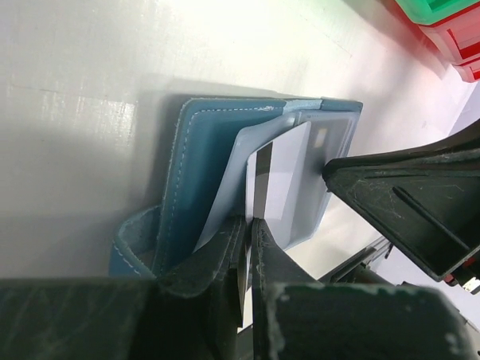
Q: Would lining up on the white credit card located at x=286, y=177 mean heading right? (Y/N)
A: Y
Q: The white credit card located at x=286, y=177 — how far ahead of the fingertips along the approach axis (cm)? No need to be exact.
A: About 2 centimeters.
